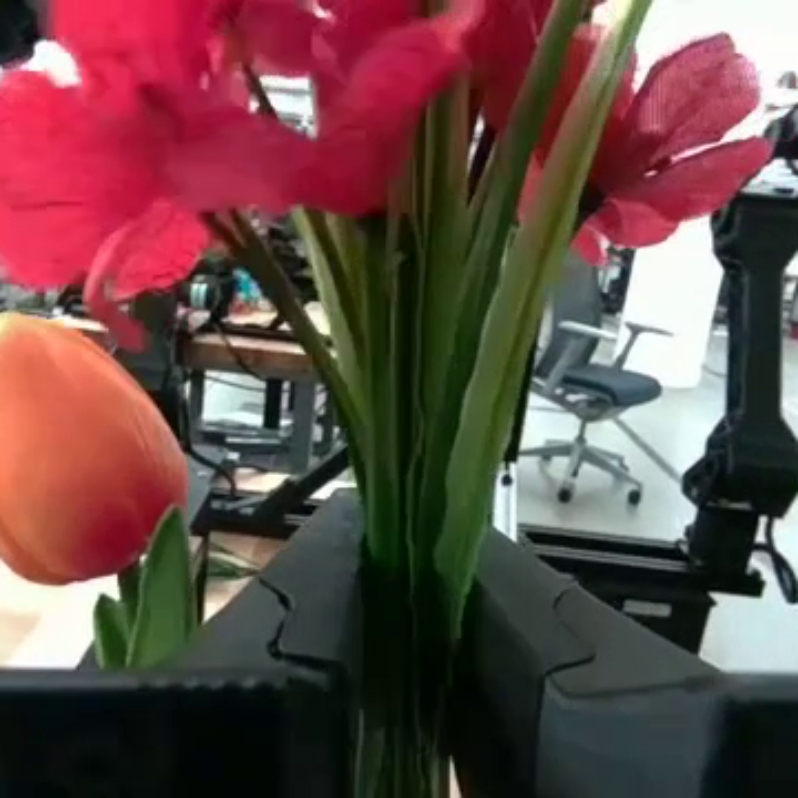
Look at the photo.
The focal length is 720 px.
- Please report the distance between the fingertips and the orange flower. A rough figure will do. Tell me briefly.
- I'd put it at 5 cm.
